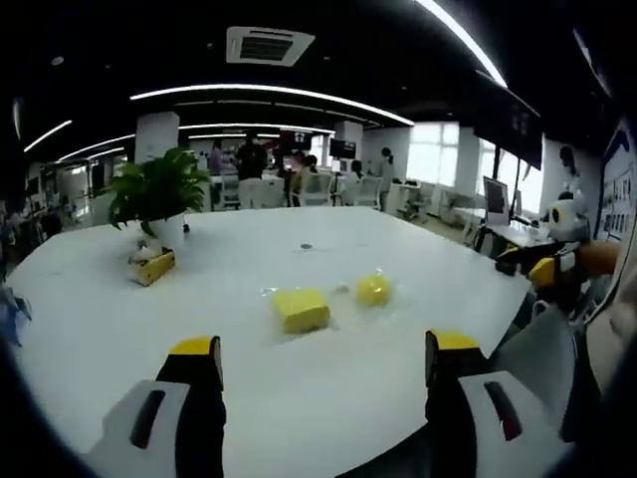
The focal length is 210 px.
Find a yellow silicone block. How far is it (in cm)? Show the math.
Position in the image: (302, 308)
Edge pixels: (278, 314), (326, 304)
Size in pixels = √((326 − 278)² + (314 − 304)²) = 49 px
Actual size ≈ 8.6 cm
Depth = focal length × actual size / size in pixels = 210 × 8.6 / 49 = 36.9 cm
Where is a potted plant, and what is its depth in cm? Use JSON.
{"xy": [155, 191], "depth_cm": 43.0}
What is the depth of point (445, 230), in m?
4.031
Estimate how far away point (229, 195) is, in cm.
296.5
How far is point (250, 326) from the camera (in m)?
0.343
